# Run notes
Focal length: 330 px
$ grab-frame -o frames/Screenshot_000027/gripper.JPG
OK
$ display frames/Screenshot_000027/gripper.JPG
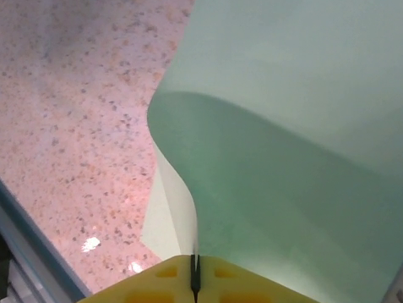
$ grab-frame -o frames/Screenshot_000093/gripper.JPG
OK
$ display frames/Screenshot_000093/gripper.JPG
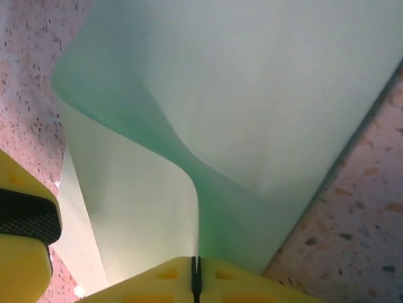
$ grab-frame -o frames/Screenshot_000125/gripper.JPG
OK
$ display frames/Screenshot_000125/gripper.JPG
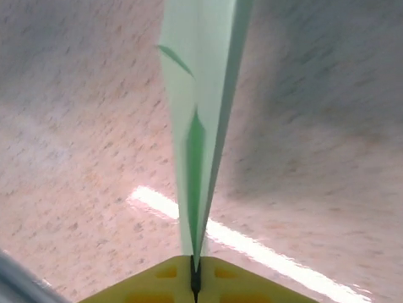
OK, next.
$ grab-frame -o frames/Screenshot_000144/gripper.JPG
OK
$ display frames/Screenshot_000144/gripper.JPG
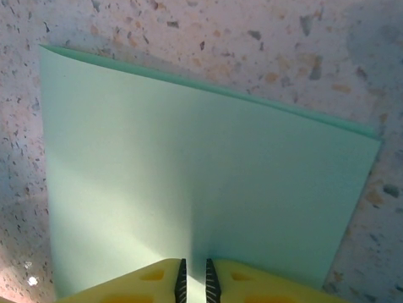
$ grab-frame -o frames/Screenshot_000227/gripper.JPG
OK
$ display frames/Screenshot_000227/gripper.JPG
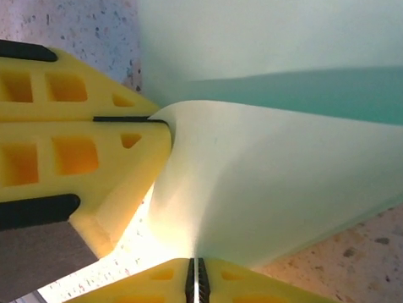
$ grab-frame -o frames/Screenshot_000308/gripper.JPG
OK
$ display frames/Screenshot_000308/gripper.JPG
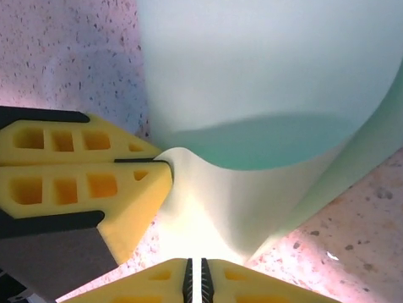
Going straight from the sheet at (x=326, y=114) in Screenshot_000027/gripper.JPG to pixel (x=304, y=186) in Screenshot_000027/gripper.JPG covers 23 mm.
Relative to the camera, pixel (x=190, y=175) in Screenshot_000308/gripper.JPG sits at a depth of 127 mm.
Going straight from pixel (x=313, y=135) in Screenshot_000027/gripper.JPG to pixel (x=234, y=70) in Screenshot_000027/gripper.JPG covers 36 mm.
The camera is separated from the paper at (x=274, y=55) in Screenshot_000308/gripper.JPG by 98 mm.
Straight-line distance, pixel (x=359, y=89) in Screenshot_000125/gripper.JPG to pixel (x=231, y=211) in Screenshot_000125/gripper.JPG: 97 mm.
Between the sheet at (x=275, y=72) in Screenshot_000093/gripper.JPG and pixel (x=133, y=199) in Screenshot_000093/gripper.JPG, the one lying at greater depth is pixel (x=133, y=199) in Screenshot_000093/gripper.JPG.
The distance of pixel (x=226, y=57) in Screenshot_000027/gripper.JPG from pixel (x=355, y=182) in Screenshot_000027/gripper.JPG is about 59 mm.
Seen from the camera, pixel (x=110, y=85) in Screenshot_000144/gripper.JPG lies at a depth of 93 mm.
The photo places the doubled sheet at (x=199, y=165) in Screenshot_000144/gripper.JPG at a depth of 85 mm.
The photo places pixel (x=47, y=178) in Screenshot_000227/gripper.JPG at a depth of 69 mm.
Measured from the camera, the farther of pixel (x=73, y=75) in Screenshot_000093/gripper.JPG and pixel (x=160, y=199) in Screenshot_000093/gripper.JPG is pixel (x=73, y=75) in Screenshot_000093/gripper.JPG.
